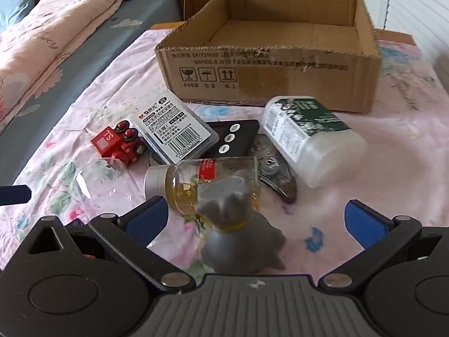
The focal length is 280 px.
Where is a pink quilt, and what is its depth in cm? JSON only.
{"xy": [27, 50], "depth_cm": 56.8}
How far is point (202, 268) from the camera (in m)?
0.19
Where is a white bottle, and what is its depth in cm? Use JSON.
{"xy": [311, 134], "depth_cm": 21.3}
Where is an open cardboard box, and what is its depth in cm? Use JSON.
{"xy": [278, 57], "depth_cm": 27.1}
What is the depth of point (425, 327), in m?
0.04
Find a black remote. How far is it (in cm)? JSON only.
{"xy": [234, 138], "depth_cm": 26.1}
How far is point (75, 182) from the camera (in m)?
0.26
